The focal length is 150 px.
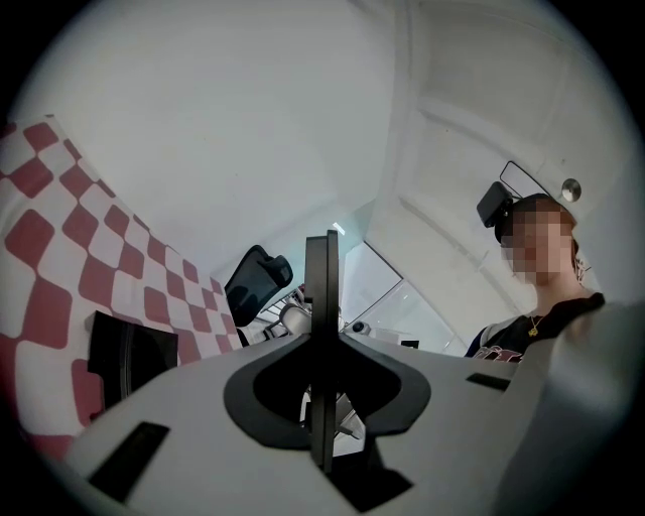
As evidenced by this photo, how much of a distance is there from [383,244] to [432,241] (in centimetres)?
83.9

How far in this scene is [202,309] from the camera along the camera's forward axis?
37.3 centimetres

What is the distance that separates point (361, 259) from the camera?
8.176 feet

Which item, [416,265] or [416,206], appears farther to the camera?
[416,206]

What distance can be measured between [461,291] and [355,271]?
1.66 metres

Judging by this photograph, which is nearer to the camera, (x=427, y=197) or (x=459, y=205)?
(x=459, y=205)

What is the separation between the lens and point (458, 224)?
1832 millimetres

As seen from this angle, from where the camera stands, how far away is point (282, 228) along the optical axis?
4.409 feet

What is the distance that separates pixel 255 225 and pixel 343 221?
1004mm

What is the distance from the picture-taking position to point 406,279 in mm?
2012

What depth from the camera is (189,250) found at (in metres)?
0.93

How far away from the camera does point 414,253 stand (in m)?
2.14

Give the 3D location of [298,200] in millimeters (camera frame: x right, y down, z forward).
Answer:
(-203, -490, 1226)

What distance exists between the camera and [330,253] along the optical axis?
113mm

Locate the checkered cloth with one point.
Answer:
(61,253)

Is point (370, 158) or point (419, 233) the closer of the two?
point (370, 158)

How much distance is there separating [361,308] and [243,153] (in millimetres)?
2265

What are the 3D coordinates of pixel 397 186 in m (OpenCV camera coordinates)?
(1.228, -1.174, 2.227)
